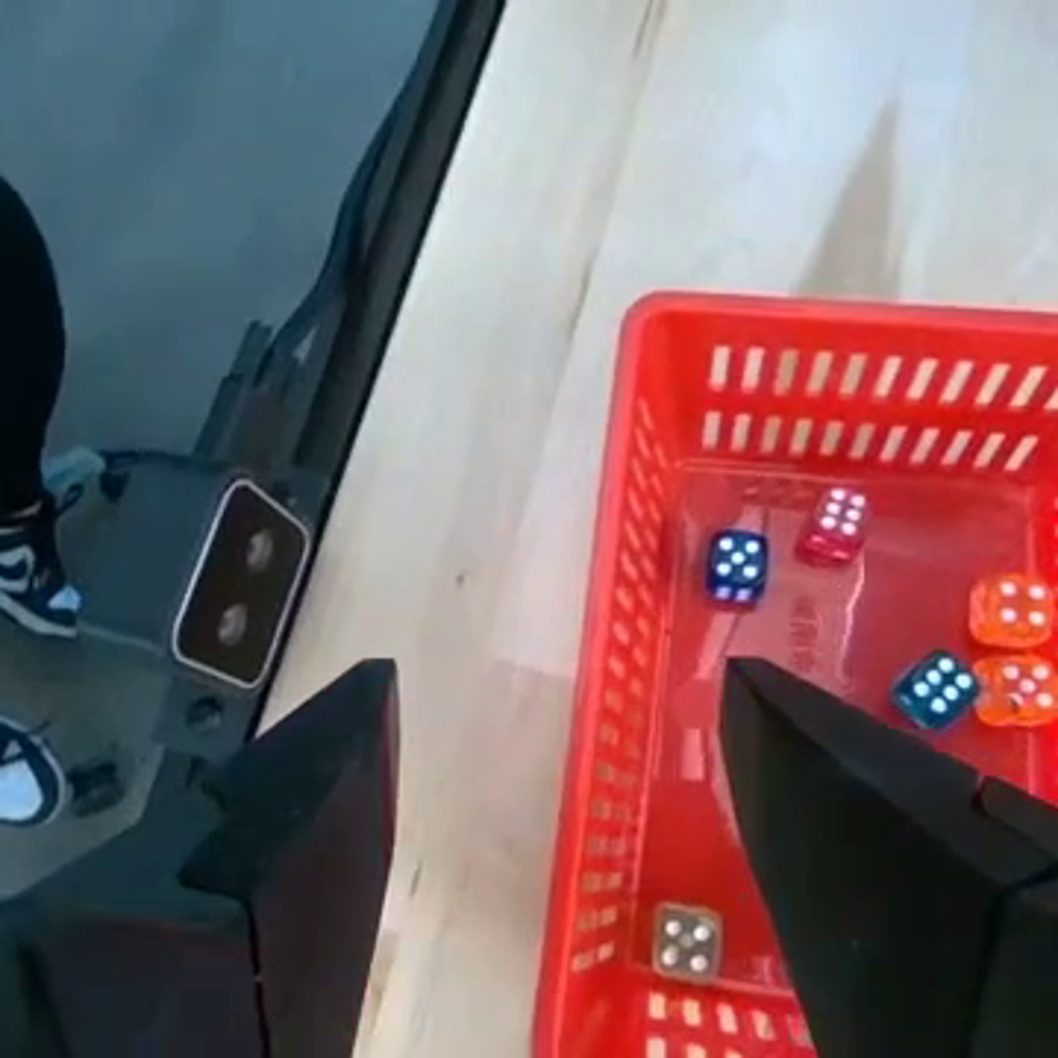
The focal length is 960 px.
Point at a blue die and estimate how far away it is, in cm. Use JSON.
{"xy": [730, 565], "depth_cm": 22.3}
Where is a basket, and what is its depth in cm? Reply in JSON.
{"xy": [906, 383], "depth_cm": 20.6}
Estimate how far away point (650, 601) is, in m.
0.227
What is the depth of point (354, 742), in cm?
8.2
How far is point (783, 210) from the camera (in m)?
0.267
